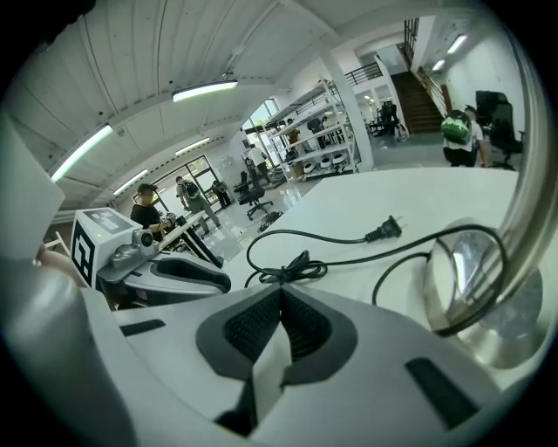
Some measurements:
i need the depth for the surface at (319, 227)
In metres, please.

0.240 metres

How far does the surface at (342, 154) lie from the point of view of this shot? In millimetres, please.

2377 millimetres

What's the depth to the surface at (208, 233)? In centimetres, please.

304.3 centimetres

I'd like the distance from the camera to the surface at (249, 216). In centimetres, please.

268.2 centimetres

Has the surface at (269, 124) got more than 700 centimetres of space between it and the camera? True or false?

false

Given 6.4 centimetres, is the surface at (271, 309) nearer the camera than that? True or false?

false

